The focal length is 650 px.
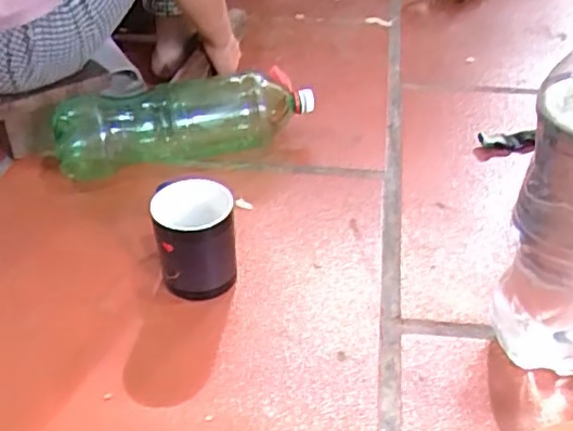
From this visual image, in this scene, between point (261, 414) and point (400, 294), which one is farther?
point (400, 294)

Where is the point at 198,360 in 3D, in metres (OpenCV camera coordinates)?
(-0.081, 0.134, 0.603)

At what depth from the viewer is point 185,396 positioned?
574 millimetres

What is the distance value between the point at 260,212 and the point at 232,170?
112mm

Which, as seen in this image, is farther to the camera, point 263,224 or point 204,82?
point 204,82

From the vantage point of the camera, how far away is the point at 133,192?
0.823 metres

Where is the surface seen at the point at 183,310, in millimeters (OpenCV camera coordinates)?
(-105, 97, 664)

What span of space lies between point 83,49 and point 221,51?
0.743 feet

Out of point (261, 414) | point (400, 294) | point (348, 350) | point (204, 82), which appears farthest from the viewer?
point (204, 82)

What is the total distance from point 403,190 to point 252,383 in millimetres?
363

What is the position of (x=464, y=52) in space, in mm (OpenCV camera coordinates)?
(338, -311, 1247)

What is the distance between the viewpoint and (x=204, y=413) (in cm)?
56.4

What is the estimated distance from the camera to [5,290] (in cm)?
71.1

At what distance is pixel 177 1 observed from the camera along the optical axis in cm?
97.5

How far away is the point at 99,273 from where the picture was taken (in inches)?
27.52

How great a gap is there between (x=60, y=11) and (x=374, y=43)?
690mm

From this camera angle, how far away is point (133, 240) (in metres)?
0.763

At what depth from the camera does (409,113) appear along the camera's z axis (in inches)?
41.29

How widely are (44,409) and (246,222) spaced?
0.310 metres

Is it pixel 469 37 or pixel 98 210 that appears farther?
pixel 469 37

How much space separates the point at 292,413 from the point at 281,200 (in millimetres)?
322

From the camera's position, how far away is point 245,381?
0.592m

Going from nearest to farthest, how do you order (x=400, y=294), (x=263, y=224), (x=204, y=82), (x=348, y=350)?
(x=348, y=350), (x=400, y=294), (x=263, y=224), (x=204, y=82)
